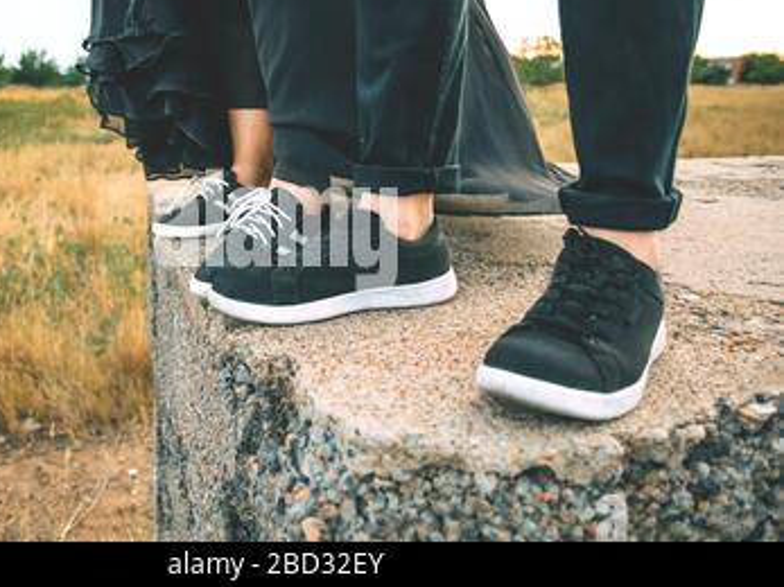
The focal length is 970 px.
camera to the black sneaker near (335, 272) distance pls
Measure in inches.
Its depth is about 43.3 in.

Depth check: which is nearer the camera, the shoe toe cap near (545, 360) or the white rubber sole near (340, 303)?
The shoe toe cap is nearer the lens.

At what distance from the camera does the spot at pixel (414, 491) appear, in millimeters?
I'd estimate 834 mm.

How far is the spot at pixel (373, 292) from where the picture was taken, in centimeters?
110.9 cm.

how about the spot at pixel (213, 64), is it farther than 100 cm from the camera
yes

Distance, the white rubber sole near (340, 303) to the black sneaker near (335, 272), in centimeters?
Roughly 3.6 cm.

